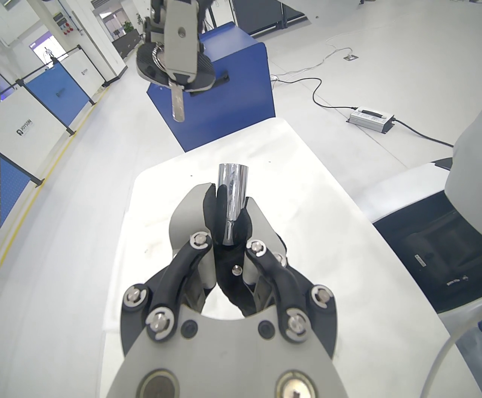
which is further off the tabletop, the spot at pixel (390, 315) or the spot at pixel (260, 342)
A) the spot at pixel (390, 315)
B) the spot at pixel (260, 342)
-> B
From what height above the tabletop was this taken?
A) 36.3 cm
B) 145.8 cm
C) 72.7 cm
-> A
